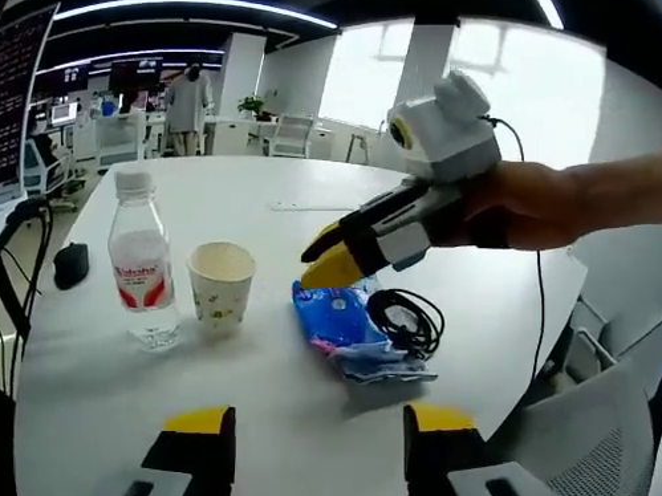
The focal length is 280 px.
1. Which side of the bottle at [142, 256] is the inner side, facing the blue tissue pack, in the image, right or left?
Right.
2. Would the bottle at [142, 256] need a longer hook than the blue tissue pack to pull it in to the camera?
No.
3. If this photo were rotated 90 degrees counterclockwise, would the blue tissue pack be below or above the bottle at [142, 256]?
Above.
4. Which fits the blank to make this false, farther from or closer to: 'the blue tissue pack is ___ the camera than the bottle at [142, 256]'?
Closer to.
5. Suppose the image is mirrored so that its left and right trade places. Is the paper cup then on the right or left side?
Right.
